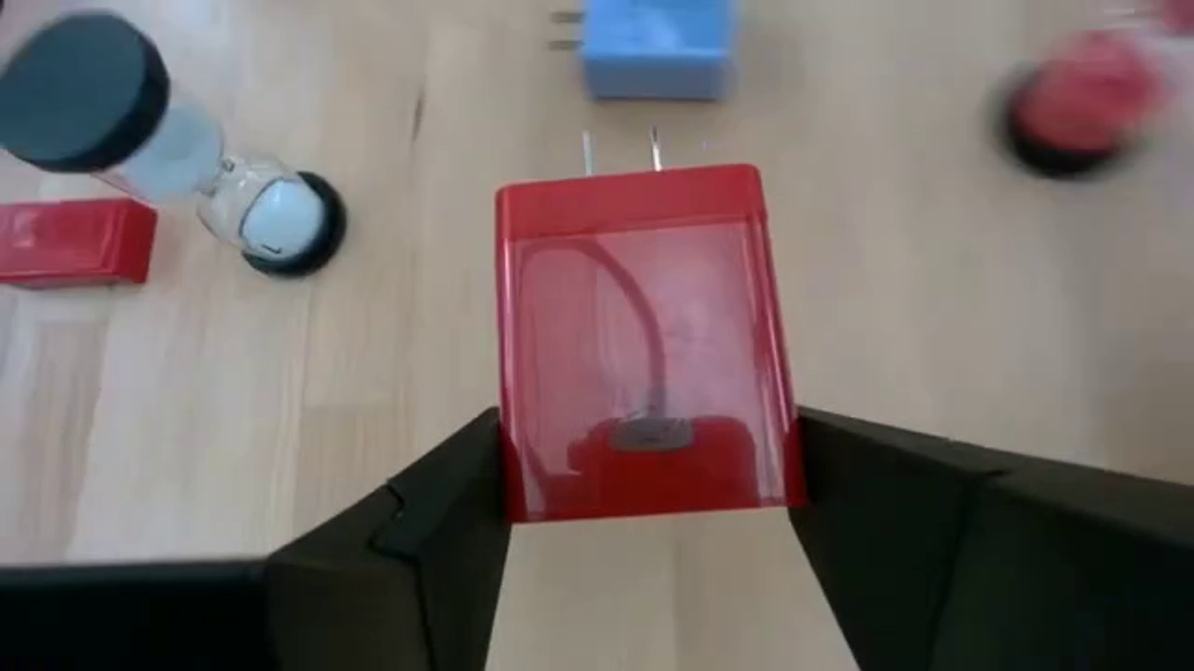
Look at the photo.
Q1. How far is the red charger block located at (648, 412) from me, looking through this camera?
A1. About 91 mm.

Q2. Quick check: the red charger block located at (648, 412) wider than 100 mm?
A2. No.

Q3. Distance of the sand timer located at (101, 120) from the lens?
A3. About 159 mm.

